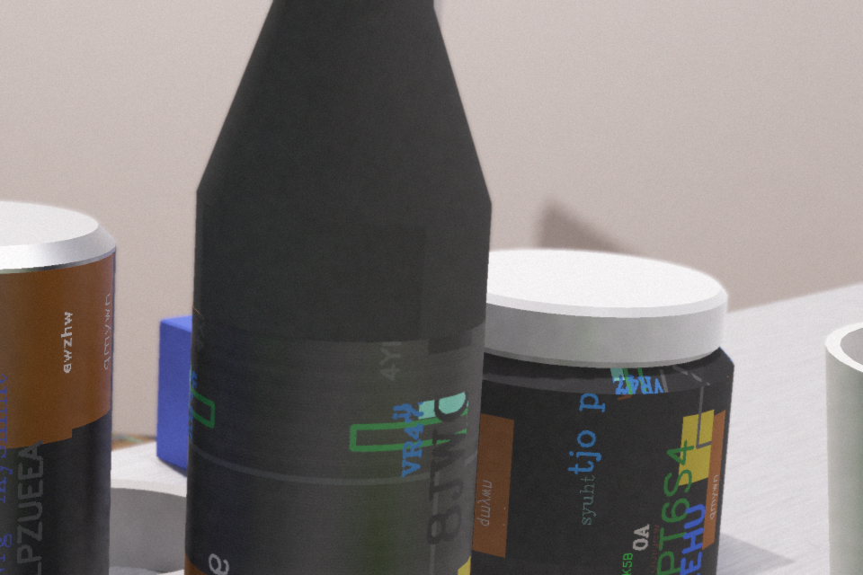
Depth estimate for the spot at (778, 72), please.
Estimated at 10.8 feet.
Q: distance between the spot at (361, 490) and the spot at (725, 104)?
That's roughly 9.8 feet.
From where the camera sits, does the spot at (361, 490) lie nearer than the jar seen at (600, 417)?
Yes
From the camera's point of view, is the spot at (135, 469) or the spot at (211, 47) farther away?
The spot at (211, 47), it's more distant.
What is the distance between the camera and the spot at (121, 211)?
It's roughly 11.3 feet from the lens.
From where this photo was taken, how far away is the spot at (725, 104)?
The depth is 10.9 feet.
